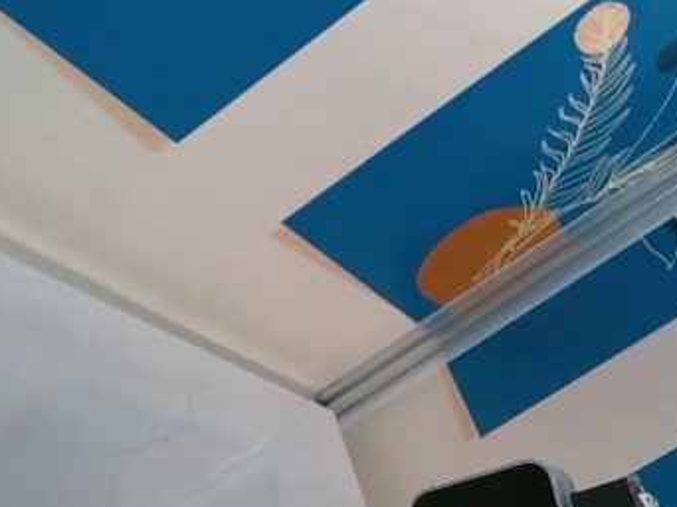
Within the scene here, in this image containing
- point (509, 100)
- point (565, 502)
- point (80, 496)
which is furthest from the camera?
point (509, 100)

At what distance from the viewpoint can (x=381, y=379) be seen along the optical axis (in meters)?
0.882

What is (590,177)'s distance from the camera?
77.0 cm

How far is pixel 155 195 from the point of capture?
617 millimetres

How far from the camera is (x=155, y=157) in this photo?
592 millimetres

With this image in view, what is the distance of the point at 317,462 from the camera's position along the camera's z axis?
760 millimetres

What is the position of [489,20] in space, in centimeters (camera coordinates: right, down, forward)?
(11.6, -17.7, 58.9)

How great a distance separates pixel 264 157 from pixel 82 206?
0.139 metres

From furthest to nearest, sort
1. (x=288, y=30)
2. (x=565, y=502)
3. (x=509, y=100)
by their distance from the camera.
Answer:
(x=509, y=100) → (x=288, y=30) → (x=565, y=502)

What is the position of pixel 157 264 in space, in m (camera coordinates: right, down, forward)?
(-0.149, 0.010, 0.673)

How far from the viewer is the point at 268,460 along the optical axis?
0.683 m

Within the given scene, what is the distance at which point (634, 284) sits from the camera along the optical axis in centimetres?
78.7

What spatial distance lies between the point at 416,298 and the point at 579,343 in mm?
178

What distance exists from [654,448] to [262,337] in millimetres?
398

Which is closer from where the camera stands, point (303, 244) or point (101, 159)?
point (101, 159)

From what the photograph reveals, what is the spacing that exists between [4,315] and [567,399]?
0.521 metres

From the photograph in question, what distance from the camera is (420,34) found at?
0.580 m

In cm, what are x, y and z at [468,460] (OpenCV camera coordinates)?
(13.8, 22.0, 81.0)

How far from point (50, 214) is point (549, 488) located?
0.497 meters

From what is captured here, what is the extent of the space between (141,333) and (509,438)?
0.385 meters

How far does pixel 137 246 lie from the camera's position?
0.652 m

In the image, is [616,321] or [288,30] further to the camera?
[616,321]

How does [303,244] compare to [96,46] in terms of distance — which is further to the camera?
[303,244]
